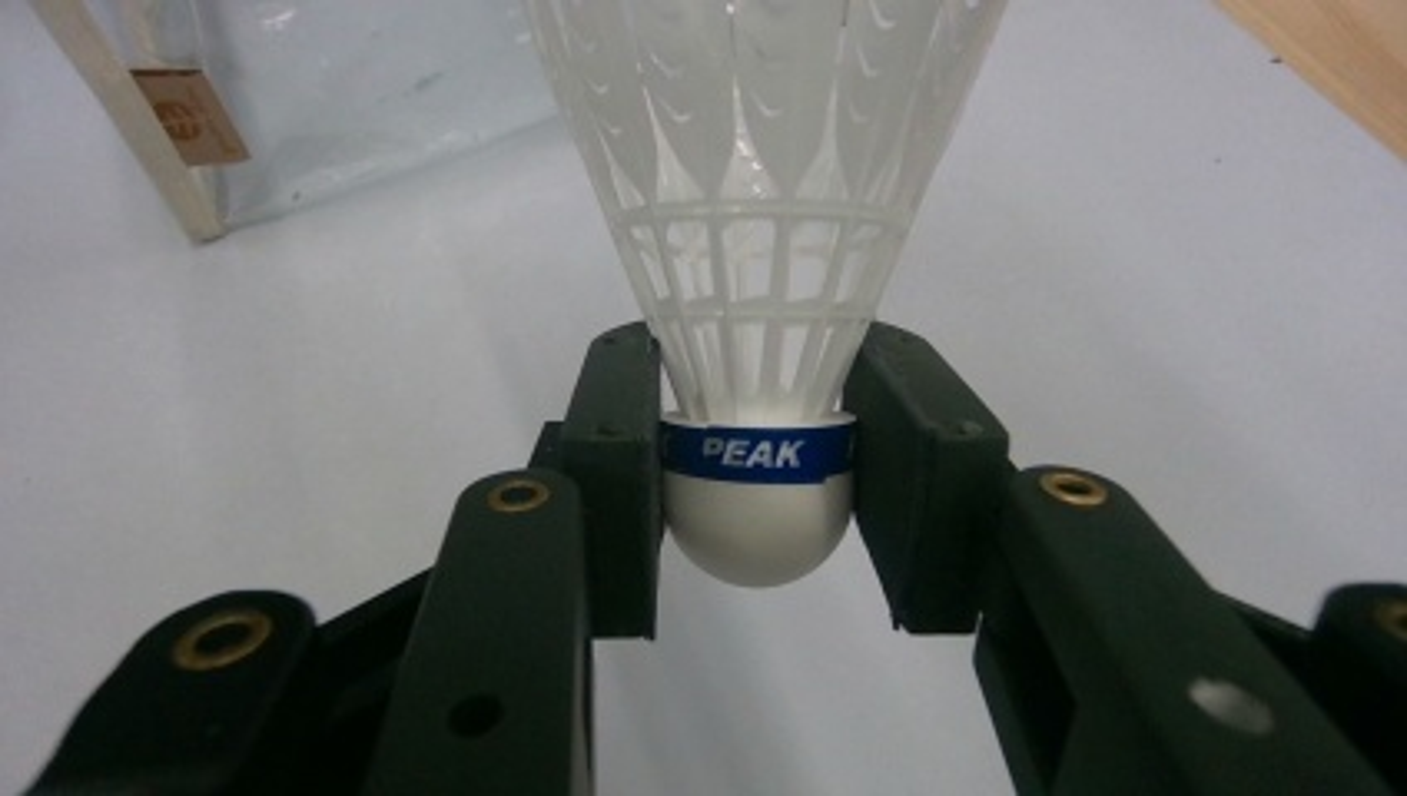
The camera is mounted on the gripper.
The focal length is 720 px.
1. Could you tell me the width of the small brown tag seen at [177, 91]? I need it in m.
0.017 m
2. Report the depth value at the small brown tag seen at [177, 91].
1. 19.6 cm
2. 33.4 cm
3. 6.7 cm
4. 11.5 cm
1
